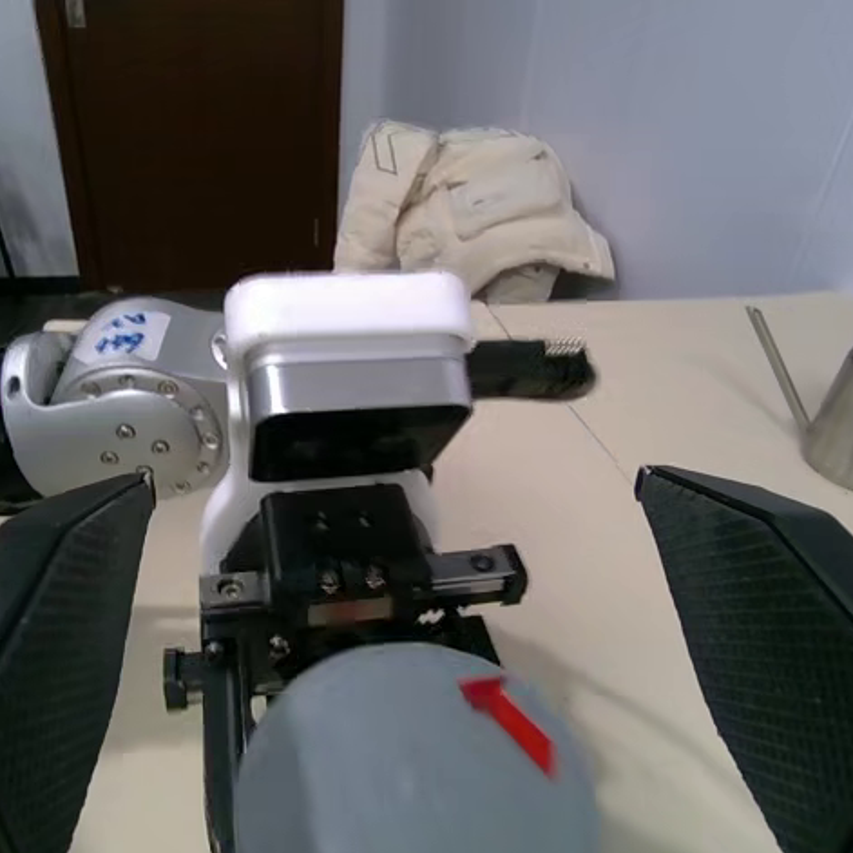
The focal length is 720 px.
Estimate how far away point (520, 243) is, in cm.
104.6
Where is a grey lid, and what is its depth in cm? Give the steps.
Position in the image: (373, 770)
Edge pixels: (245, 757), (582, 757)
Size in the image = 582 − 245 = 337 px
Real size ≈ 4.9 cm
Depth = focal length × real size / size in the image = 720 × 4.9 / 337 = 10.5 cm
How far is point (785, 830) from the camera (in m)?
0.07
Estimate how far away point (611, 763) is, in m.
0.30
